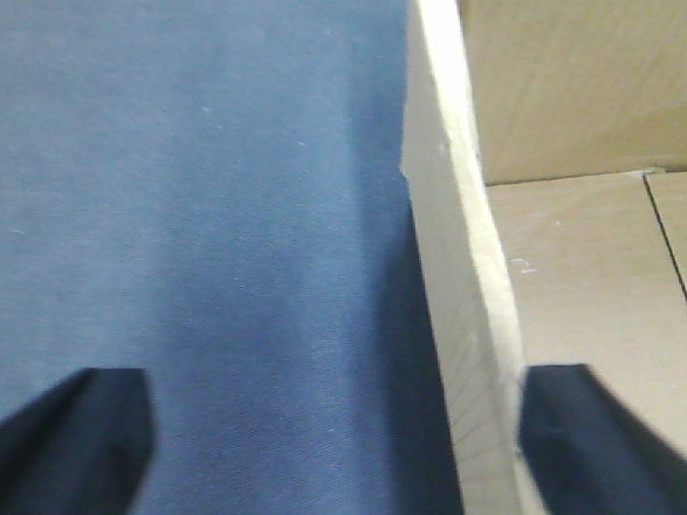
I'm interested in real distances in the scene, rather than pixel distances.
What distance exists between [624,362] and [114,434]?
0.292m

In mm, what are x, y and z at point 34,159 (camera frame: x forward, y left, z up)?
(376, 203, 64)

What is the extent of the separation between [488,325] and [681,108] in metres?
0.258

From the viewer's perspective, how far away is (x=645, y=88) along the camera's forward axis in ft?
0.941

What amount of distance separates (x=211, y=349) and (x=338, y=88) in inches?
7.83

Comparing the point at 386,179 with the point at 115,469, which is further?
the point at 386,179

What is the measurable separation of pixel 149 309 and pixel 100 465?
25.7 cm

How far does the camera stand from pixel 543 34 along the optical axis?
239mm

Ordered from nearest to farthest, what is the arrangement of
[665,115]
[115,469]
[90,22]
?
[115,469] → [665,115] → [90,22]

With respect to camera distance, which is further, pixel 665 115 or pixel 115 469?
pixel 665 115

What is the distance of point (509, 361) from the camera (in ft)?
0.371

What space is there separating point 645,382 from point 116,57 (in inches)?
15.38

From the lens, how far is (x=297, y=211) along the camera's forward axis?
0.362m

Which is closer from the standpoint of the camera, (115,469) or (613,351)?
(115,469)

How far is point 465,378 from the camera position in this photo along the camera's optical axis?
6.48 inches

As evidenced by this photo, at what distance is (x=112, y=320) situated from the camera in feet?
1.076

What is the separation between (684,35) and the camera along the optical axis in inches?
9.91

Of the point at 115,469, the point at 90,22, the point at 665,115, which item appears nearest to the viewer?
the point at 115,469

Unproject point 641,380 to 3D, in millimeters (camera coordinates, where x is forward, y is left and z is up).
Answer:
(310, -155, -64)

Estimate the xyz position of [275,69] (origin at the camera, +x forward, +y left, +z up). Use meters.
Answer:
(0.411, 0.049, 0.135)

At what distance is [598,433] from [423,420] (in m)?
0.228

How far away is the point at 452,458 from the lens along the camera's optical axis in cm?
29.4

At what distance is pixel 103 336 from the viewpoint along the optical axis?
330mm
